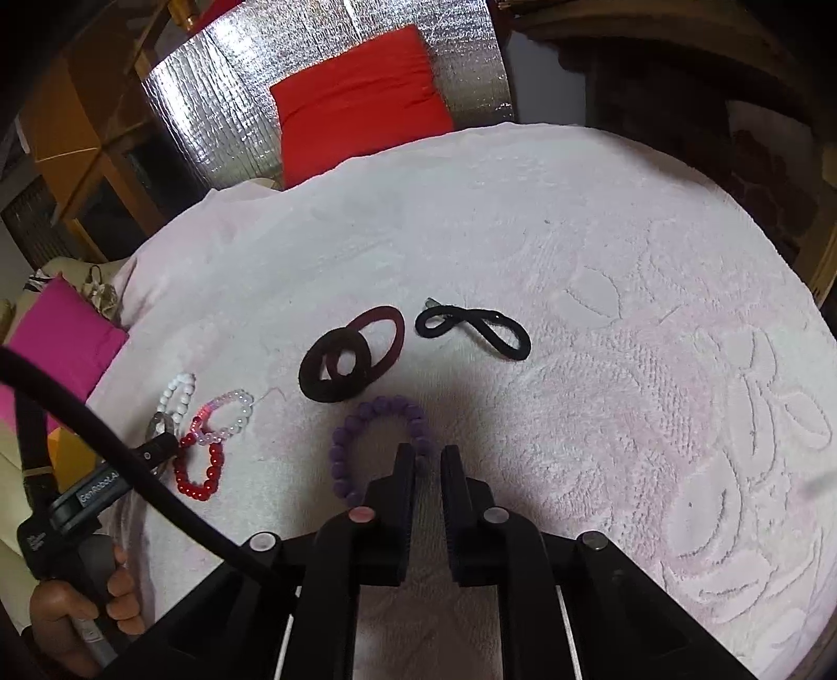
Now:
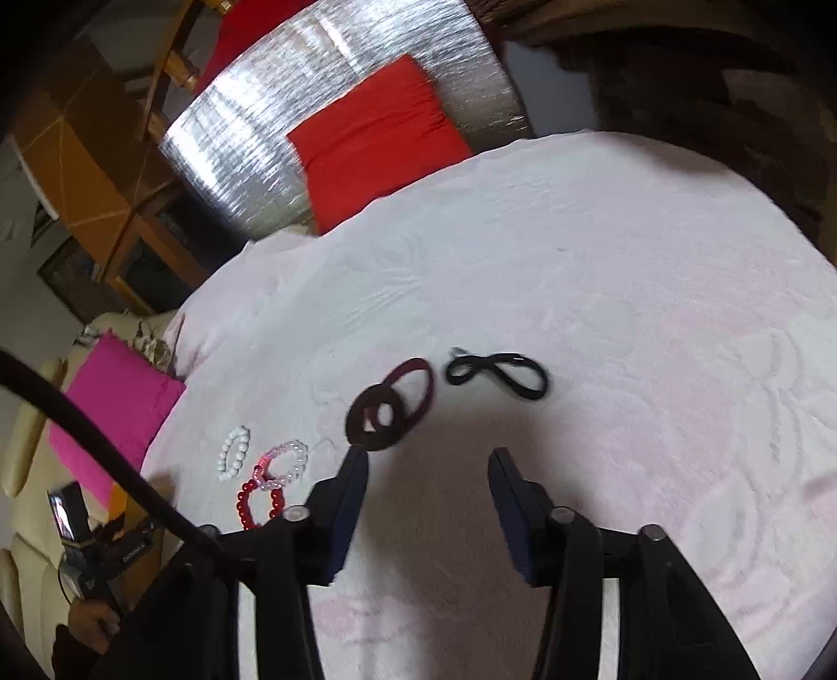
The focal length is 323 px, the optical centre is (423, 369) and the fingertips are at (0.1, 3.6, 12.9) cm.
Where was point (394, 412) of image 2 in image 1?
[356, 361]
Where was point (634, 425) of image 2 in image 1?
[620, 396]
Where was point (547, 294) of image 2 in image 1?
[531, 261]
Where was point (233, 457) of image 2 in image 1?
[172, 410]
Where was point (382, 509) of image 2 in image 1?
[332, 467]
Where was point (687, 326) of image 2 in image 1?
[672, 311]
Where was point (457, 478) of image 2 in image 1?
[423, 433]
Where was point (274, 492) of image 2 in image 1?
[213, 447]
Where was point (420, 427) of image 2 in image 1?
[385, 379]
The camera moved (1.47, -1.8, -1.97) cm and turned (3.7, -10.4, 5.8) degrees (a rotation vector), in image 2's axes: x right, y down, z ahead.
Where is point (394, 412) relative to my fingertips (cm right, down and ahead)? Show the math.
In image 1: (356, 361)
Lens distortion: small
Without the rotation = (356, 361) rotated by (-3.7, 10.4, -5.8) degrees = (416, 386)
Disparity in y = 386 - 412 = -26 px
Pixels from centre = 386 - 369 = 17 px
Depth = (focal length * move down - pixels from centre * move ahead) / disparity = (323 * (-1.8) - 17 * (-1.97)) / (-26) = (-581.4 - (-33.49)) / (-26) = -547.91 / (-26) = 21.1 cm
Right of the camera = (x - centre x) * depth / focal length = (394 - 423) * 21.1 / 323 = -1.9 cm
Down from the camera = (y - centre y) * depth / focal length = (412 - 369) * 21.1 / 323 = 2.8 cm
Offset = (right, down, depth) - fingertips = (-1.9, 2.8, 21.1) - (0.1, 3.6, 12.9) = (-2.0, -0.8, 8.2) cm
Between the fingers? no
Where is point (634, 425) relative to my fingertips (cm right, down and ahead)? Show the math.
In image 1: (620, 396)
Lens distortion: large, but it has little effect on this depth
Without the rotation = (620, 396) rotated by (-3.7, 10.4, -5.8) degrees = (716, 396)
Disparity in x = 716 - 634 = 82 px
Pixels from centre = 716 - 423 = 293 px
Depth = (focal length * move right - pixels from centre * move ahead) / disparity = (323 * 1.47 - 293 * (-1.97)) / 82 = (474.81 - (-577.21)) / 82 = 1052.02 / 82 = 12.8 cm
Right of the camera: about 10.0 cm
Down from the camera: about 2.6 cm
Offset = (right, down, depth) - fingertips = (10.0, 2.6, 12.8) - (0.1, 3.6, 12.9) = (9.9, -1.0, -0.1) cm
Between the fingers? no
